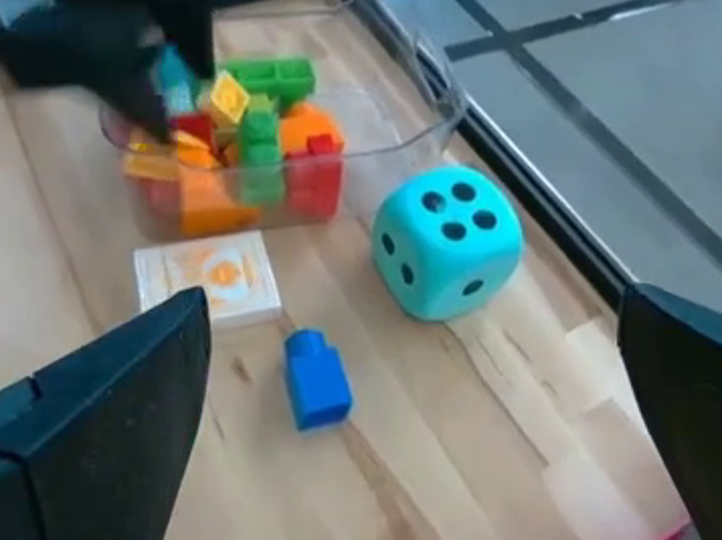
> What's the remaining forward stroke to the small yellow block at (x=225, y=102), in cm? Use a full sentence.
The forward offset of the small yellow block at (x=225, y=102) from the gripper's fingertips along the gripper's pointing direction is 42.0 cm.
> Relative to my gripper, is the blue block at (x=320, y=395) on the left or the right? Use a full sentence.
Relative to the gripper, the blue block at (x=320, y=395) is on the left.
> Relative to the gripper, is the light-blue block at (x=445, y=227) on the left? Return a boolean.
False
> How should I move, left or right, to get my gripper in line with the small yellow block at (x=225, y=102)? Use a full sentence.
In this image, the small yellow block at (x=225, y=102) sits on the gripper's left.
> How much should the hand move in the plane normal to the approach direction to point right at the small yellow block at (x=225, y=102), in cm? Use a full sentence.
The in-plane displacement from the gripper axis to the small yellow block at (x=225, y=102) amounts to 12.5 cm left and 4.7 cm down.
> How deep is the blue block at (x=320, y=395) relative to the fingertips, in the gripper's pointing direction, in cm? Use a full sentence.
Measured along the approach axis, the fingertips are short of the blue block at (x=320, y=395) by 24.2 cm.
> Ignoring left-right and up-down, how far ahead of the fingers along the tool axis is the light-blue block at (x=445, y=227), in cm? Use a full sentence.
Depth-wise, along the approach, the light-blue block at (x=445, y=227) lies in front of the fingers by 31.6 cm.
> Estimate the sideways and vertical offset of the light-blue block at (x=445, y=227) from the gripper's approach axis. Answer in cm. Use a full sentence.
The alignment correction needed for the light-blue block at (x=445, y=227) in the gripper's frame is 4.0 cm right and 11.1 cm down.
